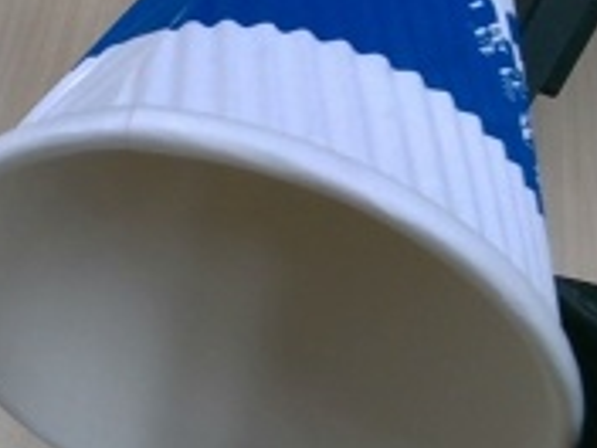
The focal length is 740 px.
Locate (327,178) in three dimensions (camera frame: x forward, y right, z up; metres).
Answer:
(0.071, 0.002, 0.004)

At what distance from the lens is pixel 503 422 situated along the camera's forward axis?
8.6cm

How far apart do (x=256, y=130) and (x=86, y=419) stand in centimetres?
5.7

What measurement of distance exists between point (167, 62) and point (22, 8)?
0.614 ft

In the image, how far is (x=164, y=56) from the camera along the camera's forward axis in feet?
0.267

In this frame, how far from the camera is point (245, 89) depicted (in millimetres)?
77

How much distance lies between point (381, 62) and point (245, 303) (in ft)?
0.147

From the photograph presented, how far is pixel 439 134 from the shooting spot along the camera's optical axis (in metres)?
0.084

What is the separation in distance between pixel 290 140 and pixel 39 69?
0.183 m

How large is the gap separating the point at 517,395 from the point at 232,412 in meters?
0.044

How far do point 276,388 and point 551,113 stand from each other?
0.210 m

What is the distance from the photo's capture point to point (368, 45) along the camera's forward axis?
89 mm

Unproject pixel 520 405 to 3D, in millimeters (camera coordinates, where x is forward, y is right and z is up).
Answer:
(82, 22, -19)

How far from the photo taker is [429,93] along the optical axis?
0.088 meters

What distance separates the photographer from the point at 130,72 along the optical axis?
7.9 centimetres

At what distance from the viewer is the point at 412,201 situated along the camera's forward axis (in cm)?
7.4

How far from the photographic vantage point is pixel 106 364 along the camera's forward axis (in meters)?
0.107

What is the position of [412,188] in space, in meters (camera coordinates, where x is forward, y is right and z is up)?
(0.075, 0.010, 0.003)
